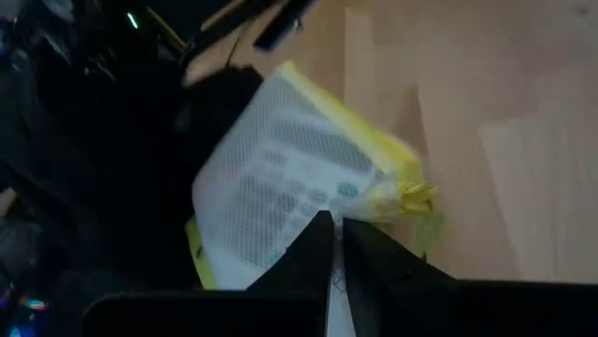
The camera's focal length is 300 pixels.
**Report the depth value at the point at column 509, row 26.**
0.288 meters

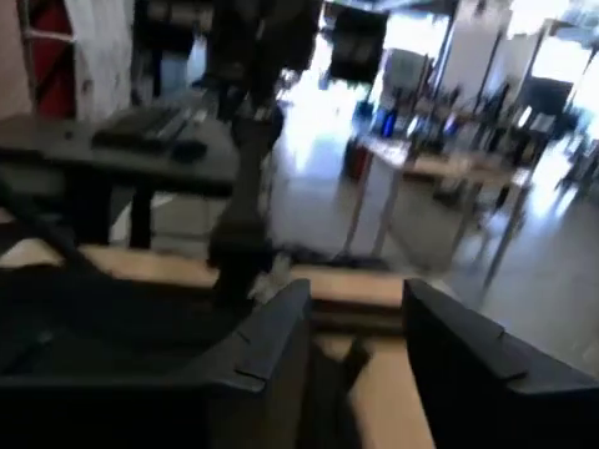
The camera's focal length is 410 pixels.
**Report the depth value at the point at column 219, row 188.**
0.780 meters

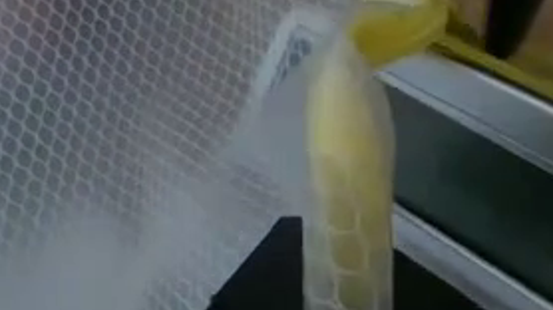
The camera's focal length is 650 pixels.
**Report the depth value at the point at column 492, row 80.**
0.141 meters

